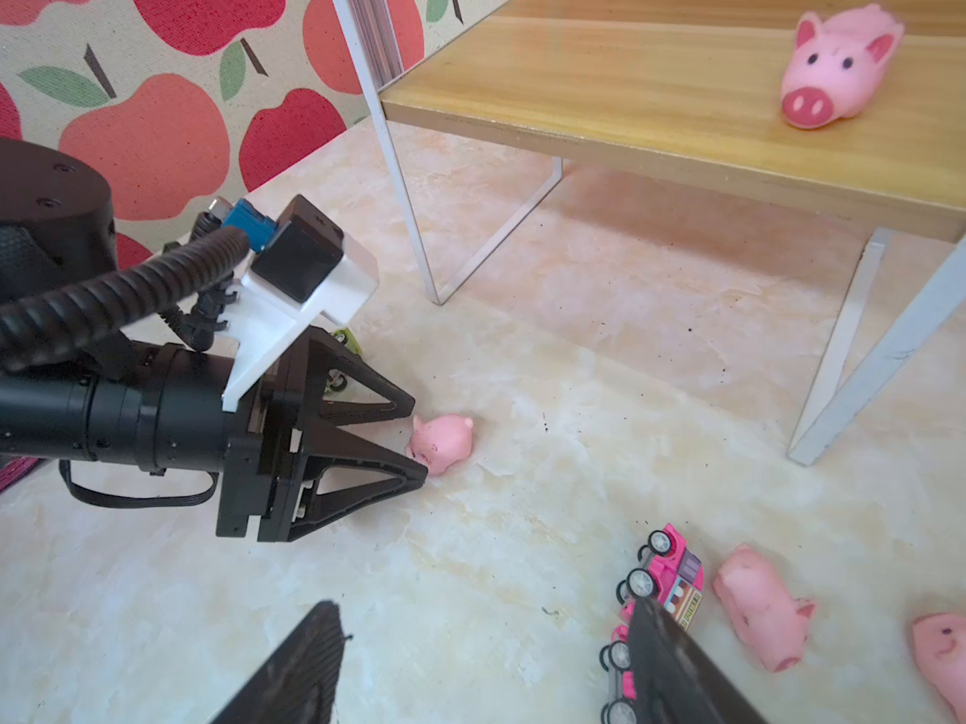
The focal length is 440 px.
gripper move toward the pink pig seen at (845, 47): 13 centimetres to the right / 12 centimetres up / 13 centimetres forward
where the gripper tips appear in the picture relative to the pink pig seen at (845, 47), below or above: below
